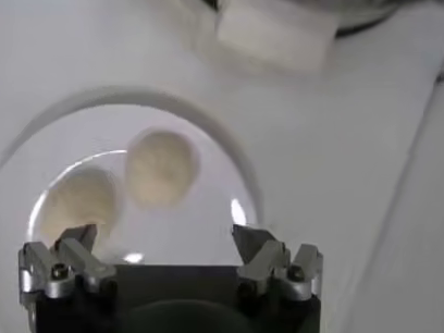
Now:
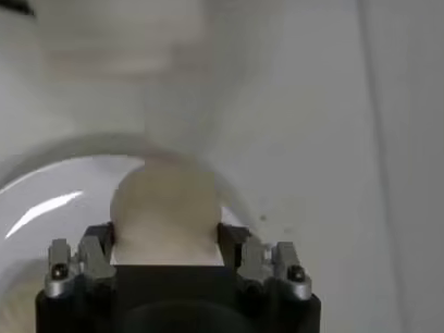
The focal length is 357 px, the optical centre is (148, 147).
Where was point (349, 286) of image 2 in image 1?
[381, 307]
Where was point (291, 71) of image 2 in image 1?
[401, 87]
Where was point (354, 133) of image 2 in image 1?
[440, 168]
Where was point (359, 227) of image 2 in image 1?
[411, 258]
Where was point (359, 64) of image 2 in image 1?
out of view
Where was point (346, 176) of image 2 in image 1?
[417, 206]
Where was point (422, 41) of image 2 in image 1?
out of view
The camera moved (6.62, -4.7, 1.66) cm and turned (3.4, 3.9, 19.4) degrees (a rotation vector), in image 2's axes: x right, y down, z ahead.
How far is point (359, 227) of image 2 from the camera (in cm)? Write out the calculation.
Match in image 1: (411, 258)
Lens distortion: small
With the camera's turn undone = (411, 258) rotated by (-3.4, -3.9, -19.4) degrees = (403, 188)
Shift in x = 403 - 359 = 44 px
Pixels from centre = 403 - 148 = 255 px
Depth = (focal length · move right - pixels from centre · move ahead) / shift = (357 · 6.62 - 255 · 1.66) / 44 = (2363.34 - 423.3) / 44 = 1940.04 / 44 = 44.1 cm
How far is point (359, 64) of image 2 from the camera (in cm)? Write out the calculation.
Match in image 1: out of view, so can't triangulate
Depth by eye ≈ 45.4 cm
